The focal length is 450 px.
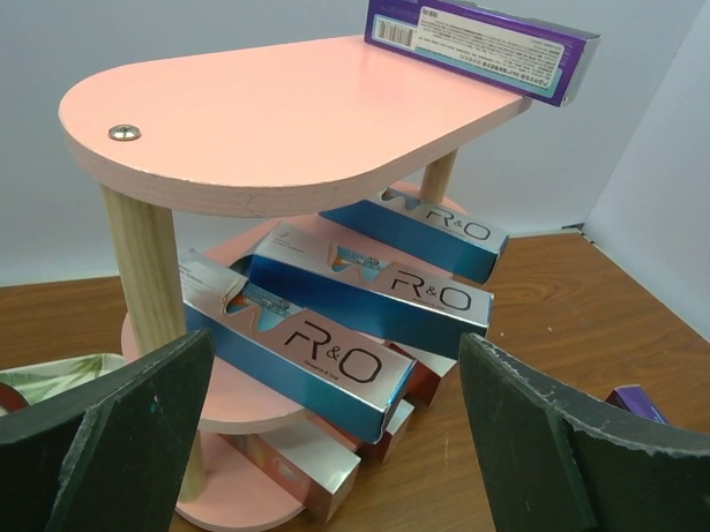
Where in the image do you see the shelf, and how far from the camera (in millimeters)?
(260, 397), 295 millimeters

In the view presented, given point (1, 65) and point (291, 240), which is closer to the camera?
point (291, 240)

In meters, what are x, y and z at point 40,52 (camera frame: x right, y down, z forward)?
(-0.340, -0.231, 0.488)

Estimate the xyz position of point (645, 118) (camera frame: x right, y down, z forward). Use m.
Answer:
(0.555, -0.282, 0.846)

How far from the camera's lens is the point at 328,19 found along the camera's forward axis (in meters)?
0.562

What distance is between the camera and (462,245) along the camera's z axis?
410mm

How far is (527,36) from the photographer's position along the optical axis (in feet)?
1.061

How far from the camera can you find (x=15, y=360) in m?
0.509

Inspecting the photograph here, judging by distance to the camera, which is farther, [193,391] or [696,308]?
[696,308]

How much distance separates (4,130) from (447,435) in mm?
623

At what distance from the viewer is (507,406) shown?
4.00 inches

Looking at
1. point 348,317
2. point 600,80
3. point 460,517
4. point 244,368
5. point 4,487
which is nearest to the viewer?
point 4,487

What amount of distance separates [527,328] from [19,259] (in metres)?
0.735

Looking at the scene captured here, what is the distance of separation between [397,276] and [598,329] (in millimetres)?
504

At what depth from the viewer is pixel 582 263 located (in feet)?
2.784

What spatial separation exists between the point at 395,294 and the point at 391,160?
0.454 ft

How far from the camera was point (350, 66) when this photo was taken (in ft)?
1.110

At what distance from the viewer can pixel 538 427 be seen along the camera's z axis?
8.5 centimetres
